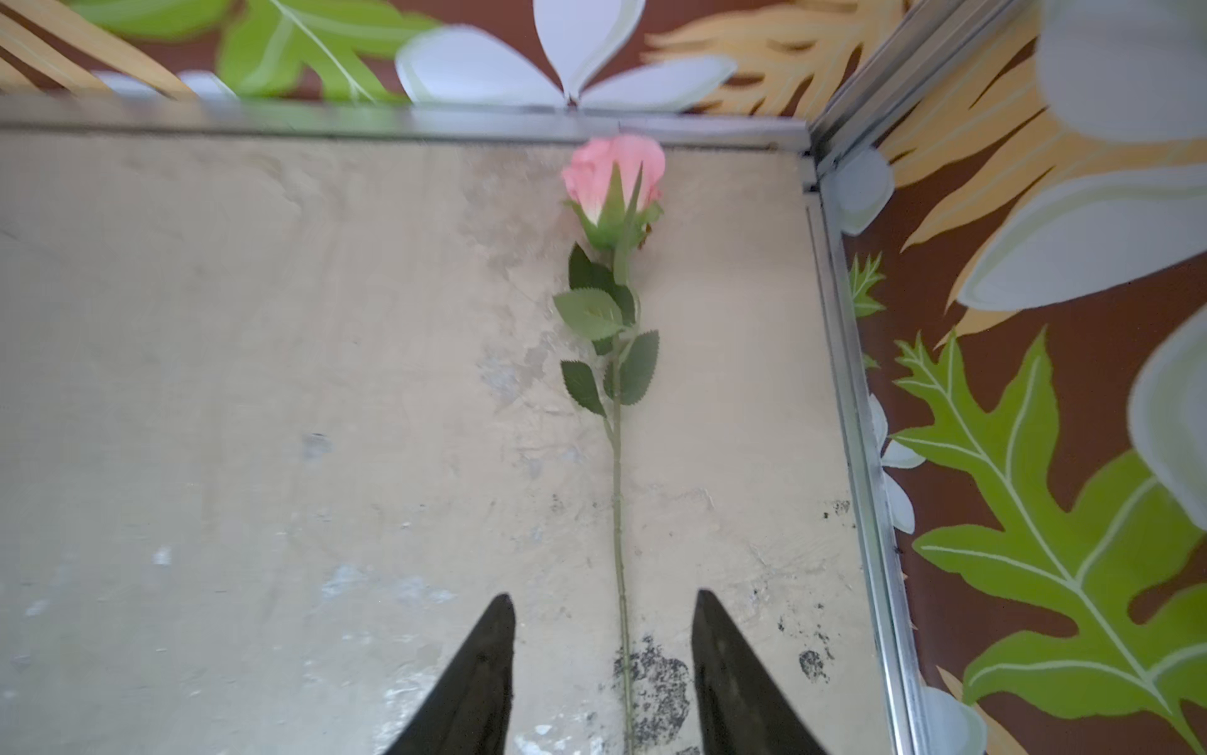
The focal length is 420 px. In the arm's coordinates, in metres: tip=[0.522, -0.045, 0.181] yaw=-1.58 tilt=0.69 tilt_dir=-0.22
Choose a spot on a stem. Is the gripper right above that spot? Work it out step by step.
Stem: pixel (613, 436)
Where the gripper would land: (555, 526)
Gap right in the image: about 0.036 m
Gap up in the image: about 0.051 m
Image right, in the arm's axes = (cos(yaw), sin(yaw)) = (cos(-1.58), sin(-1.58)) = (-0.009, -1.000)
Image up, in the arm's axes = (-sin(yaw), cos(yaw)) = (1.000, -0.009)
Move = gap right * image right + gap up * image up = 0.036 * (-0.009, -1.000) + 0.051 * (1.000, -0.009) = (0.051, -0.036) m
Goal = tip + move = (0.522, -0.045) + (0.051, -0.036) = (0.573, -0.081) m
Length of the move = sqrt(0.051^2 + (-0.036)^2) = 0.062 m
Lined up (within 0.02 m)? 0.062 >= 0.02, so no
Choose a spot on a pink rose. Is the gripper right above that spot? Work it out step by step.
Pink rose: pixel (626, 153)
Where the gripper would land: (555, 526)
Gap right in the image: about 0.030 m
Gap up in the image: about 0.193 m
Image right, in the arm's axes = (cos(yaw), sin(yaw)) = (cos(-1.58), sin(-1.58)) = (-0.009, -1.000)
Image up, in the arm's axes = (-sin(yaw), cos(yaw)) = (1.000, -0.009)
Move = gap right * image right + gap up * image up = 0.030 * (-0.009, -1.000) + 0.193 * (1.000, -0.009) = (0.193, -0.032) m
Goal = tip + move = (0.522, -0.045) + (0.193, -0.032) = (0.715, -0.077) m
Length of the move = sqrt(0.193^2 + (-0.032)^2) = 0.196 m
Lined up (within 0.02 m)? 0.196 >= 0.02, so no
